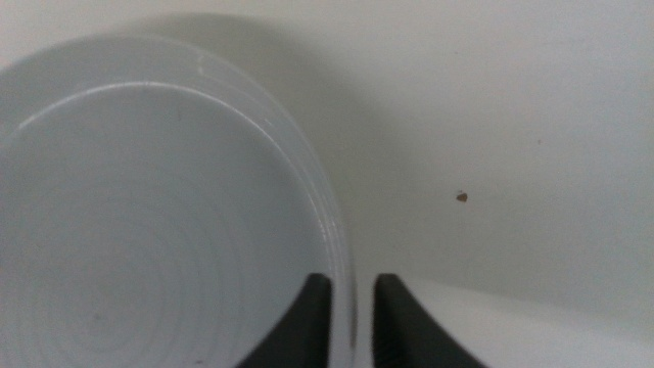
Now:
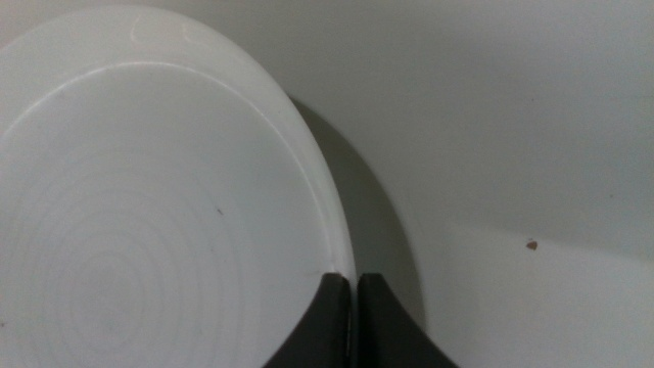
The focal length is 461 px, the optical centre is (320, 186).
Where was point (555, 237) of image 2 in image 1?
[485, 187]
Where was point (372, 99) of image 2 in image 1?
[301, 63]
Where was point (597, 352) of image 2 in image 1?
[533, 301]
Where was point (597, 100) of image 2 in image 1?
[519, 51]
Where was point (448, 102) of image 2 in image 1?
[376, 62]
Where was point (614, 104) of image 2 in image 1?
[536, 54]
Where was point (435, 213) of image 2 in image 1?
[366, 171]
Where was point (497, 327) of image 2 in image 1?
[430, 283]
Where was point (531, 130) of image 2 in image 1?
[458, 84]
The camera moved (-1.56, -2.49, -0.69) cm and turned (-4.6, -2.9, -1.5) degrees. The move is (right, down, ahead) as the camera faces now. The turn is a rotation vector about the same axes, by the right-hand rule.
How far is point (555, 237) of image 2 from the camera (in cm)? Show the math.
Same point in image 1: (485, 187)
Lens distortion: small
Corrected for the turn = (485, 187) rotated by (4.6, 2.9, 1.5) degrees = (513, 154)
Disparity in y = 154 - 237 = -83 px
Pixels from centre = 154 - 186 = -32 px
Depth = (focal length * move down - pixels from centre * move ahead) / disparity = (461 * (-2.49) - (-32) * (-0.69)) / (-83) = (-1147.89 - 22.08) / (-83) = -1169.97 / (-83) = 14.1 cm
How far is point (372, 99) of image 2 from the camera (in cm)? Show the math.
Same point in image 1: (301, 63)
Lens distortion: small
Corrected for the turn = (301, 63) rotated by (4.6, 2.9, 1.5) degrees = (328, 22)
Disparity in y = 22 - 99 = -77 px
Pixels from centre = 22 - 186 = -164 px
Depth = (focal length * move down - pixels from centre * move ahead) / disparity = (461 * (-2.49) - (-164) * (-0.69)) / (-77) = (-1147.89 - 113.16) / (-77) = -1261.05 / (-77) = 16.4 cm
